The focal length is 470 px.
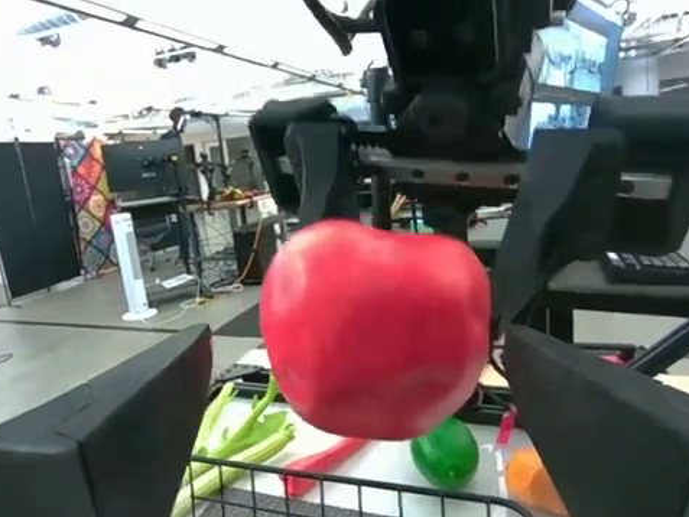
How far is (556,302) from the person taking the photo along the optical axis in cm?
90.6

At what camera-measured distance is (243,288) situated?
14.220 ft

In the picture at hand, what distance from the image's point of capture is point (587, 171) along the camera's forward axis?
0.526 feet

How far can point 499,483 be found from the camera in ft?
1.596

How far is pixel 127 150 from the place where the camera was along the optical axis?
3.866 metres

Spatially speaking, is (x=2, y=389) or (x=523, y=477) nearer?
(x=523, y=477)

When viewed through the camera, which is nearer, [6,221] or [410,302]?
[410,302]

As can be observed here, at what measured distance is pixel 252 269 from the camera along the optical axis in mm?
4469

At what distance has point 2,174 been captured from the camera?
414.0 centimetres

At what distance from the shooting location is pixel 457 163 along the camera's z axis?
0.665 ft

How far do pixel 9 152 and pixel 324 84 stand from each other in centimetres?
324.4

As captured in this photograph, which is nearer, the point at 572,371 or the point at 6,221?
the point at 572,371

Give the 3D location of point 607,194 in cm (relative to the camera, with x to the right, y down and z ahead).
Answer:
(9.1, -2.2, 16.7)

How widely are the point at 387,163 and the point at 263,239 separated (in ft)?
14.285

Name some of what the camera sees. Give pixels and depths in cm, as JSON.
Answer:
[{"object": "apple", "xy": [374, 324], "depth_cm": 12.3}]

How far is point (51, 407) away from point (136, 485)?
1.8 centimetres

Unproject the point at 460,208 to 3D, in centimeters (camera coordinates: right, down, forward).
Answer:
(5.3, -2.3, 21.9)

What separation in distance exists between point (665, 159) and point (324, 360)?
139 millimetres
